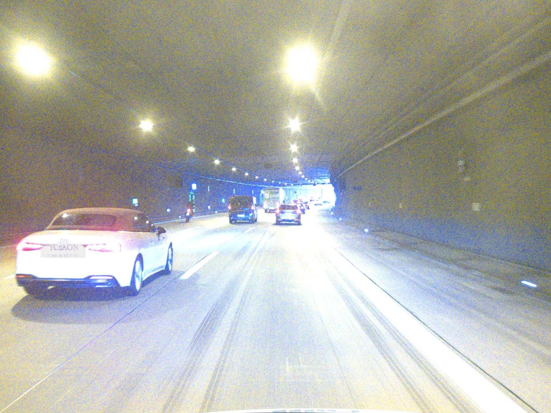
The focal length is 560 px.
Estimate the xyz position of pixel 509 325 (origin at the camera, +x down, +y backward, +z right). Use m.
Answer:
(1.45, -7.05, 2.99)

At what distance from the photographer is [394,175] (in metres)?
26.3

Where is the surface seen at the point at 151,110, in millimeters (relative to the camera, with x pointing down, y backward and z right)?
(-3600, -22021, -4884)

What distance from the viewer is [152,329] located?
6699 millimetres

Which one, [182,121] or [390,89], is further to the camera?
[182,121]

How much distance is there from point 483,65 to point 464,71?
1.69 metres

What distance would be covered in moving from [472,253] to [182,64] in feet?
31.0

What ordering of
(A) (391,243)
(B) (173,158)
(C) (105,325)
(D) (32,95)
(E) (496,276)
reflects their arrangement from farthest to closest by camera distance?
(B) (173,158)
(A) (391,243)
(D) (32,95)
(E) (496,276)
(C) (105,325)

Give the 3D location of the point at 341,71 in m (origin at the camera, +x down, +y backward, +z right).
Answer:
(-3.80, -16.32, 1.94)

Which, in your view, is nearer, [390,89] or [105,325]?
[105,325]

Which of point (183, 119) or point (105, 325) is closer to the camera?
point (105, 325)

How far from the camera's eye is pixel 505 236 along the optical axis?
13358mm

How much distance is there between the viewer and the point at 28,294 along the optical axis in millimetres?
7444

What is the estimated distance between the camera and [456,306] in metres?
8.45

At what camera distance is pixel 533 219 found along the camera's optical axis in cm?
1172

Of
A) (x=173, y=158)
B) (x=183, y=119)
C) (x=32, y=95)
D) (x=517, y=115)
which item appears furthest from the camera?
(x=173, y=158)

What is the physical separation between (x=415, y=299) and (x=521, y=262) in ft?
15.7

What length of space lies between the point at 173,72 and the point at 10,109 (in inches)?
317

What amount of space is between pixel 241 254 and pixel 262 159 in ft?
107

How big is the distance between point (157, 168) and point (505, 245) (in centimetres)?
3673

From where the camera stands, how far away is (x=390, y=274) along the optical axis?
40.2 ft

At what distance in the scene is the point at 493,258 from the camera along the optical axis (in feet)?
46.3

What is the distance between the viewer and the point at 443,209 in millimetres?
18399
